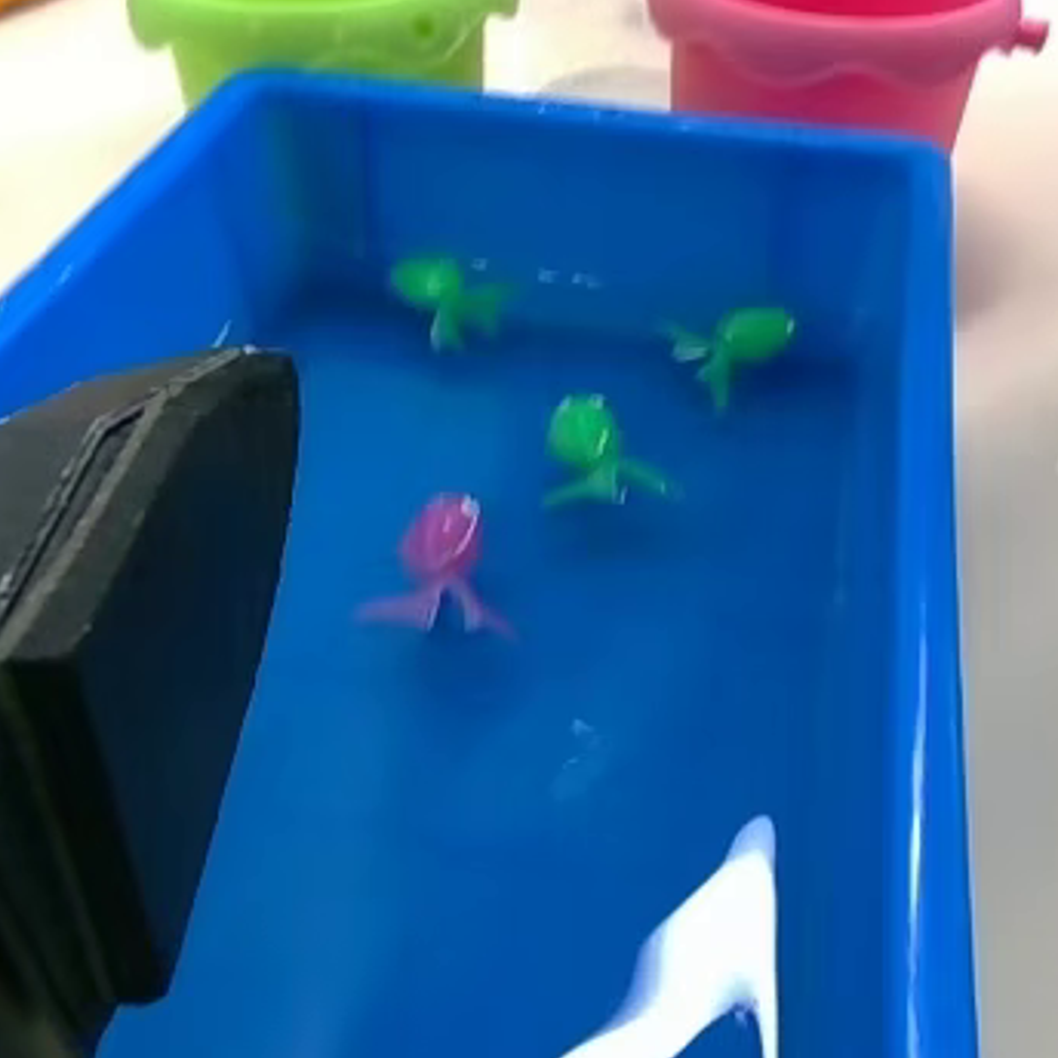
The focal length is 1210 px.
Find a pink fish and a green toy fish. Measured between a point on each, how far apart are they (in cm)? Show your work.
Pink fish: pixel (441, 539), depth ≈ 25.9 cm
Green toy fish: pixel (429, 284), depth ≈ 33.3 cm
Gap in the image plane ≈ 6.6 cm
Depth gap = 33.3 - 25.9 = 7.4 cm
Straight-line distance = √(gap in the image plane² + depth gap²) = √(6.6² + 7.4²) = 9.9 cm
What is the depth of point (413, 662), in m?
0.244
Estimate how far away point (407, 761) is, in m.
0.228
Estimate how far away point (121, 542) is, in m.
0.062
